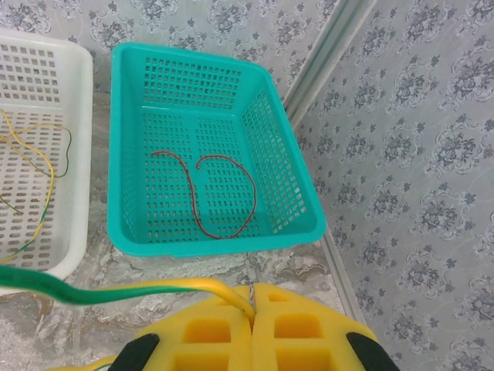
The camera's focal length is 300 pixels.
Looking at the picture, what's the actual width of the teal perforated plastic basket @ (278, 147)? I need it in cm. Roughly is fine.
~26 centimetres

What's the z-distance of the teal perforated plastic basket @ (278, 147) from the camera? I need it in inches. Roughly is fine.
~19 inches

